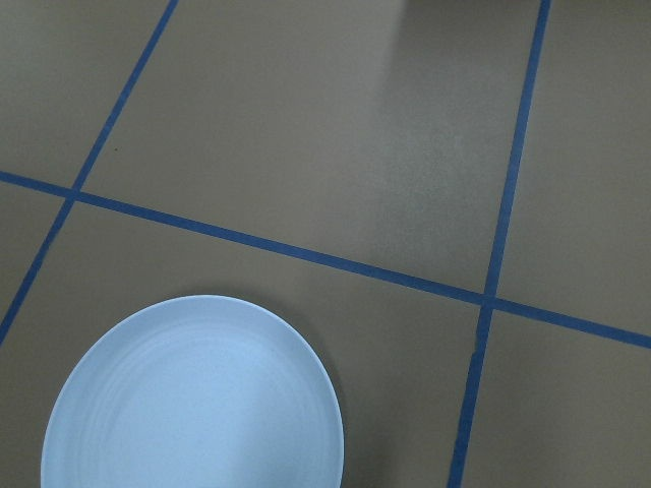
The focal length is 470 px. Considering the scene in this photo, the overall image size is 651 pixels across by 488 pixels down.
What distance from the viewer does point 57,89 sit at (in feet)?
1.663

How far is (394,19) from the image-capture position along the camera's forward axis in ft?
1.664

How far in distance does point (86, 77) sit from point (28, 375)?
31.3 centimetres

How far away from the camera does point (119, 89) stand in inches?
19.73

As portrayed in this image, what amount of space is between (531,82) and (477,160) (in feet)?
0.345

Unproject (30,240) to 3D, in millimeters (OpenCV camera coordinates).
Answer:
(-284, -2, 448)

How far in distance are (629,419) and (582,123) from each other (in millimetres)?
266

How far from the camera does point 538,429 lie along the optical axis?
0.365 m

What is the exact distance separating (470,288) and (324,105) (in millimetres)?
230

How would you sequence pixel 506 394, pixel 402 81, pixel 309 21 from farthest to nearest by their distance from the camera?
pixel 309 21 → pixel 402 81 → pixel 506 394

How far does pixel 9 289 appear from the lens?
1.422 ft

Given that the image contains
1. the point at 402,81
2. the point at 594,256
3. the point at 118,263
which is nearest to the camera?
the point at 594,256

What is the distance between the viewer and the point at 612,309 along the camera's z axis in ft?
1.283

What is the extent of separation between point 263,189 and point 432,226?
162mm

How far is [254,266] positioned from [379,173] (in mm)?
147

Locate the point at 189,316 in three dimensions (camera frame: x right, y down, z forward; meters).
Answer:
(-0.115, 0.063, 0.396)

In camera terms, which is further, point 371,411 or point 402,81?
point 402,81

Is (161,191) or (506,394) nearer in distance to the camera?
(506,394)

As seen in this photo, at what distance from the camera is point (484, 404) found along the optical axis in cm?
37.3

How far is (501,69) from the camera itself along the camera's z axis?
47.6 centimetres

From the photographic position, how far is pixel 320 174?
1.479 ft

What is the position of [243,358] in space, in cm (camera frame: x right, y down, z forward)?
(-7.0, 9.7, 39.3)
